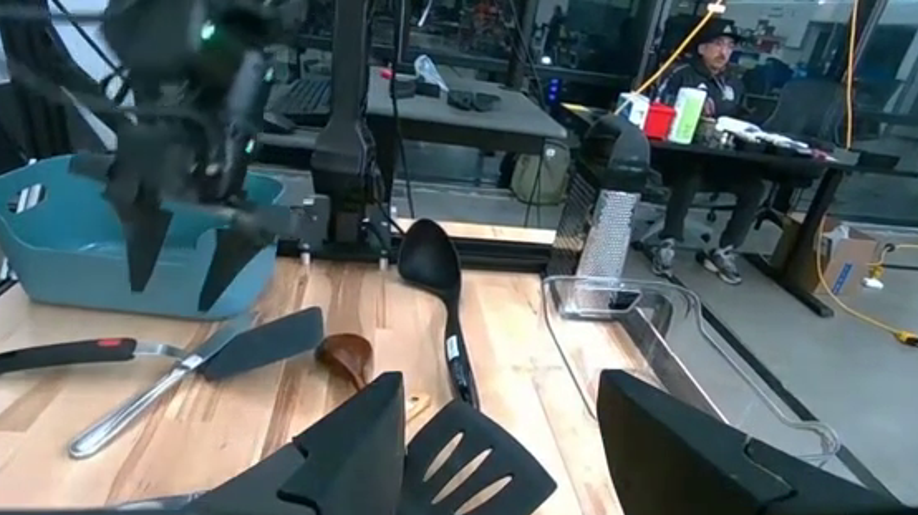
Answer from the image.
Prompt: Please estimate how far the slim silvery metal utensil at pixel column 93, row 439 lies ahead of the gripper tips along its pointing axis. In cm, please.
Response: 25.9

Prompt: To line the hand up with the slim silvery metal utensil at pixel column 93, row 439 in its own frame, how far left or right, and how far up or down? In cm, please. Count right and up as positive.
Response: -30.2, -19.7

